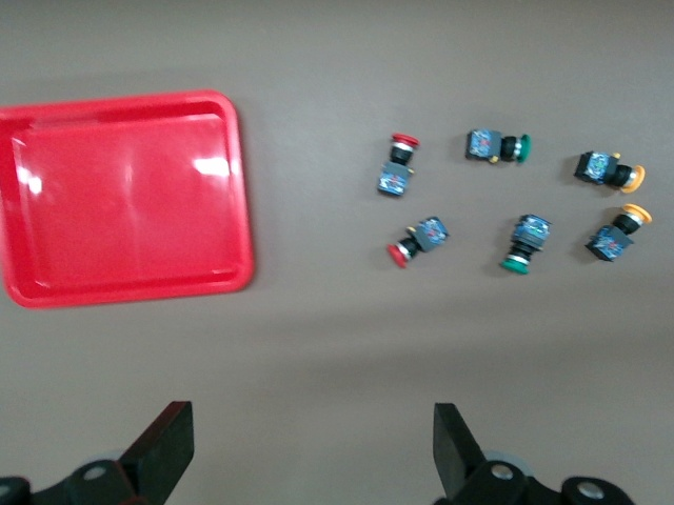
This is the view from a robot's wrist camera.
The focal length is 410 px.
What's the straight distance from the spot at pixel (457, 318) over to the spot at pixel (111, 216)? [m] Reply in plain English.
The real-world distance between the spot at pixel (457, 318) and the spot at pixel (111, 216) is approximately 0.506m.

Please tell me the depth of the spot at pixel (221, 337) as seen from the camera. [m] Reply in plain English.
From the viewpoint of this photo, the spot at pixel (221, 337) is 0.581m away.

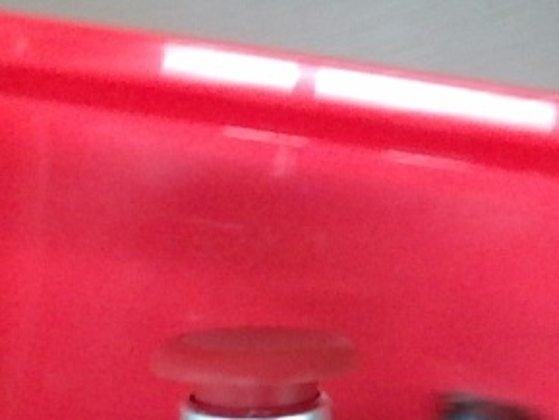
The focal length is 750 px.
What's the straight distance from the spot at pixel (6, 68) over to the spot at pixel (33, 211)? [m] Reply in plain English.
The real-world distance between the spot at pixel (6, 68) and the spot at pixel (33, 211) is approximately 0.052m.

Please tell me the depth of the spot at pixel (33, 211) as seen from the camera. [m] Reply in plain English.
From the viewpoint of this photo, the spot at pixel (33, 211) is 0.259m away.

